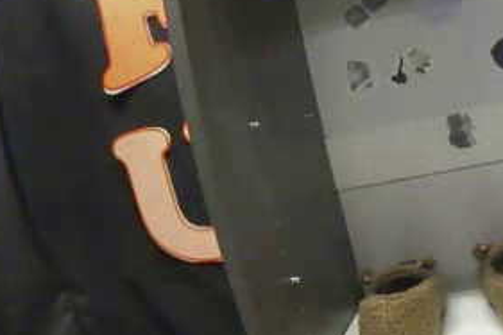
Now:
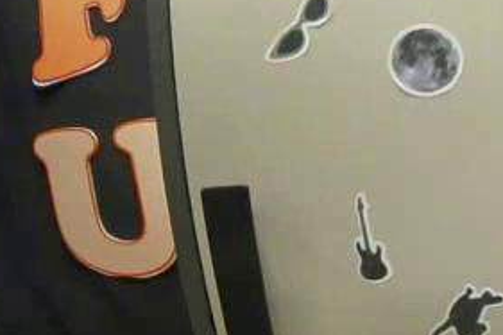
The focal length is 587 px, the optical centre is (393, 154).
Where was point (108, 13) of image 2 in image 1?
[163, 20]
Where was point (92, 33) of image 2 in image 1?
[152, 40]
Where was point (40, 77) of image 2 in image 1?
[110, 86]
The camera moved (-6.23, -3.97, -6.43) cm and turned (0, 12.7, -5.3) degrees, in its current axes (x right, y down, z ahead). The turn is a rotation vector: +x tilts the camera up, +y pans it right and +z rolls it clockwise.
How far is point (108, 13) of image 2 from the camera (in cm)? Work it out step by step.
Same point in image 1: (163, 20)
Lens distortion: too large to triangulate
Estimated depth: about 83.8 cm
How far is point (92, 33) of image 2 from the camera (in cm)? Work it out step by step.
Same point in image 1: (152, 40)
Lens distortion: too large to triangulate
Estimated depth: about 84.0 cm
